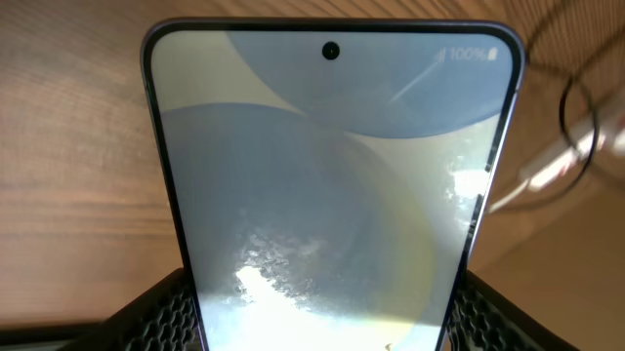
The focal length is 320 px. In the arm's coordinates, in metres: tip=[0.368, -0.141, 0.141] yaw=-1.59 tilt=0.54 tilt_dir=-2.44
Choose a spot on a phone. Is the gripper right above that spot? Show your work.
Phone: pixel (330, 120)
Going straight down, the gripper lands at: (310, 288)
Error right in the image ≈ 0.009 m
Error up in the image ≈ 0.051 m
Image right, in the arm's axes = (cos(yaw), sin(yaw)) = (cos(-1.59), sin(-1.59)) = (-0.019, -1.000)
Image up, in the arm's axes = (-sin(yaw), cos(yaw)) = (1.000, -0.019)
Move = error right * image right + error up * image up = 0.009 * (-0.019, -1.000) + 0.051 * (1.000, -0.019) = (0.051, -0.010) m
Goal = tip + move = (0.368, -0.141) + (0.051, -0.010) = (0.419, -0.151) m
Distance to move = sqrt(0.051^2 + (-0.010)^2) = 0.052 m
Lined up (within 0.02 m)? 0.052 >= 0.02, so no
